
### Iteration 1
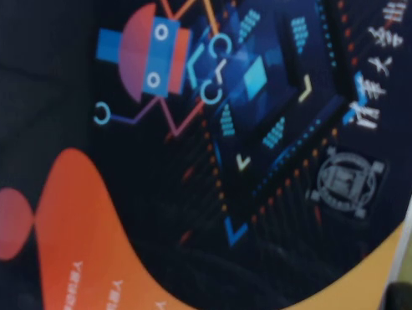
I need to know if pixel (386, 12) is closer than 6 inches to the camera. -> Yep

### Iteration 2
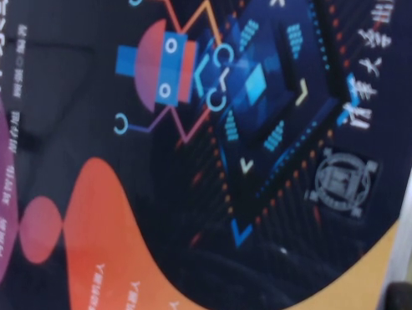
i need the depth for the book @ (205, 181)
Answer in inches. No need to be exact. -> Roughly 5 inches
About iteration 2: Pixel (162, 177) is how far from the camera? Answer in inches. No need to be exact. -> Roughly 6 inches
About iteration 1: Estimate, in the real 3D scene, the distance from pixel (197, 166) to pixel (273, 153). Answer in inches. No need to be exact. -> Roughly 1 inch

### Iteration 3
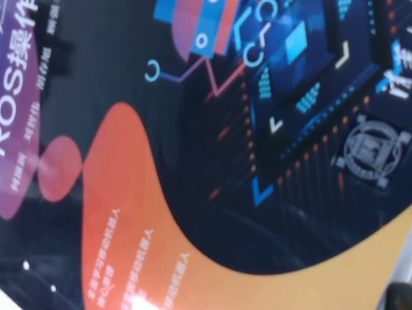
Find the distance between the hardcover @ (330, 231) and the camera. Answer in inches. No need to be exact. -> Roughly 5 inches
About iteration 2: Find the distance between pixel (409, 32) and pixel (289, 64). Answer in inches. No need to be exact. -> Roughly 1 inch
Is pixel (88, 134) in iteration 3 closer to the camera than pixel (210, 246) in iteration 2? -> Nope
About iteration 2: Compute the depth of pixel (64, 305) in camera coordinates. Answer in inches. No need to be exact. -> Roughly 7 inches
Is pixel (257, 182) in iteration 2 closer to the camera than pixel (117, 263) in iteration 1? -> Yep
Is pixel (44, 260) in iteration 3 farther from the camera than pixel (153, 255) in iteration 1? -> Yep
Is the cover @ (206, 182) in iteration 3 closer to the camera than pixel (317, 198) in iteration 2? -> Nope
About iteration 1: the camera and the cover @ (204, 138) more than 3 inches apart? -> Yep
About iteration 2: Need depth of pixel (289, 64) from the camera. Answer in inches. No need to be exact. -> Roughly 5 inches
